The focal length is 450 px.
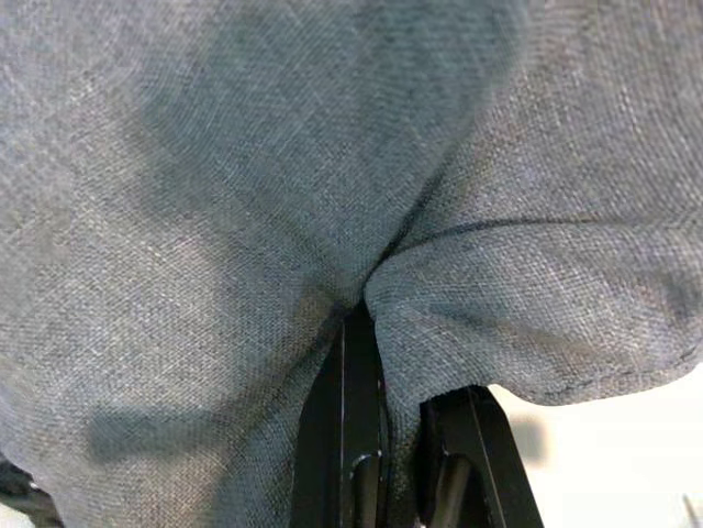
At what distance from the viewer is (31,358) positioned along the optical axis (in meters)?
0.080

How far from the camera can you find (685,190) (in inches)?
2.37

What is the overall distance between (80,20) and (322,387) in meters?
0.067

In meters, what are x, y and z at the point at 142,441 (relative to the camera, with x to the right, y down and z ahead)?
(-0.042, 0.036, 0.088)

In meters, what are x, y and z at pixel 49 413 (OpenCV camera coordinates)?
(-0.057, 0.029, 0.084)

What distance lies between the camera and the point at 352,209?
0.251 feet

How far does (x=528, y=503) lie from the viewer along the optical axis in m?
0.061

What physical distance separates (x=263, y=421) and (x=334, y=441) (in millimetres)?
33

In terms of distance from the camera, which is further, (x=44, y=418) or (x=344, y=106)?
(x=44, y=418)

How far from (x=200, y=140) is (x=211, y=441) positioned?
0.199 feet

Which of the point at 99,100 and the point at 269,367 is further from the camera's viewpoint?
the point at 269,367

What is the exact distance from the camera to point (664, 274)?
0.208 feet

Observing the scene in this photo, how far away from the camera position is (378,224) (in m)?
0.078

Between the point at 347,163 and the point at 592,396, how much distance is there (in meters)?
0.056

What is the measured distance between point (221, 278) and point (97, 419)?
3.7 cm

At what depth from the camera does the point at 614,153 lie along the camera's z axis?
0.201 feet

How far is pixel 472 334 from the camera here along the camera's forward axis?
2.81 inches

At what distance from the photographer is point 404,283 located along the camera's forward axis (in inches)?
2.99

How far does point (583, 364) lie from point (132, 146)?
7.9 cm

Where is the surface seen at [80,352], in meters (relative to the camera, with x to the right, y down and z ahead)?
(-0.050, 0.017, 0.081)

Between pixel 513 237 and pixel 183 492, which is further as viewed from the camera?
pixel 183 492
